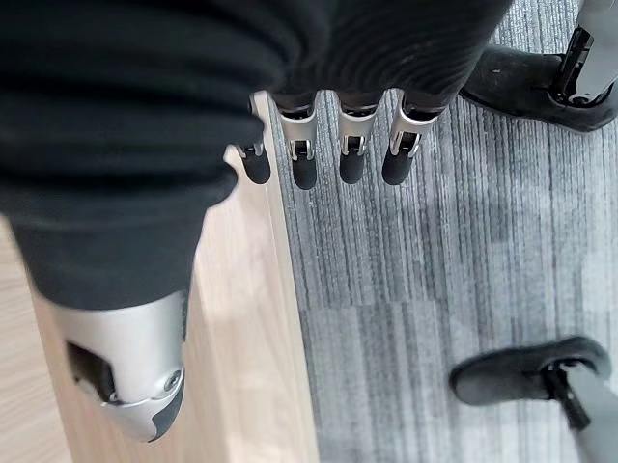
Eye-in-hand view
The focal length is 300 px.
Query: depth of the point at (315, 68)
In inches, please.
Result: Looks like 2.8 inches.
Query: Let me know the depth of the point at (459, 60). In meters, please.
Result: 0.071 meters from the camera.
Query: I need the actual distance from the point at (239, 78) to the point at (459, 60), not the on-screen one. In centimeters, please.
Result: Around 5.2 centimeters.
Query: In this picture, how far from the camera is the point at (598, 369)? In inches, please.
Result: Its depth is about 15.3 inches.
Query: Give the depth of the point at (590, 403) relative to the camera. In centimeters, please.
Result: 31.7 centimeters, roughly.
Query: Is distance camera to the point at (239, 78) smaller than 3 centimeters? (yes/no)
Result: No.
